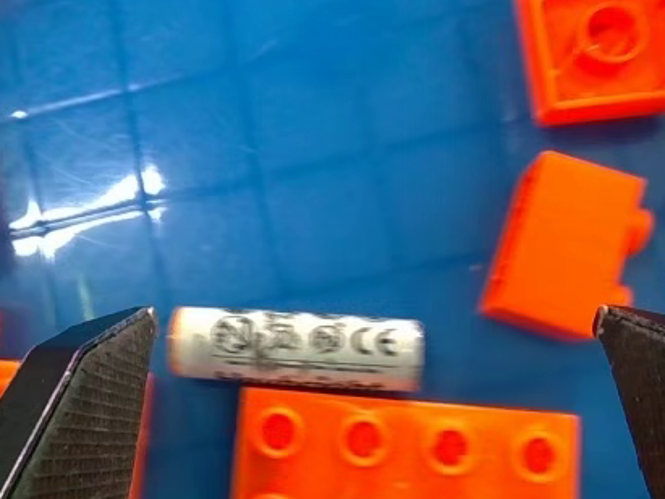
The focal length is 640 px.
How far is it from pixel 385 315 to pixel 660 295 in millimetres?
57

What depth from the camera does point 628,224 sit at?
0.130m

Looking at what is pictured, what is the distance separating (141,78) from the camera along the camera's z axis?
149 millimetres

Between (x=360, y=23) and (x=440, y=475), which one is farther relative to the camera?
(x=360, y=23)

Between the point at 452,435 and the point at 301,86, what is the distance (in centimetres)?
8.4

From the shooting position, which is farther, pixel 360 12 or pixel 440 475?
pixel 360 12

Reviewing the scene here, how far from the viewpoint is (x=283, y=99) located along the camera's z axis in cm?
14.9

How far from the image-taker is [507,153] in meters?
0.145

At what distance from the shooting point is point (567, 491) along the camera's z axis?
0.111 m

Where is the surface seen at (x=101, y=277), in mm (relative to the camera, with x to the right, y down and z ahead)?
(-51, 6, 138)

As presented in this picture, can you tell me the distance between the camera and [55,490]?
0.063m

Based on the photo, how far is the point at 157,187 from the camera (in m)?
0.144

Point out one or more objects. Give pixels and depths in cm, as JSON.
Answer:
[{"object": "long eight-stud brick", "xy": [405, 488], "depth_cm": 11.1}]

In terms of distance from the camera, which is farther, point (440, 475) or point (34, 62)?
point (34, 62)

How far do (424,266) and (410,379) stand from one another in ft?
0.091

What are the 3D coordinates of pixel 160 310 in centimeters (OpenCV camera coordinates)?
(-3.7, 1.3, 13.7)

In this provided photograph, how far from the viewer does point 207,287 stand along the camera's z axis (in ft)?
0.454

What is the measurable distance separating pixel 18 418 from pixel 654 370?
0.081 m
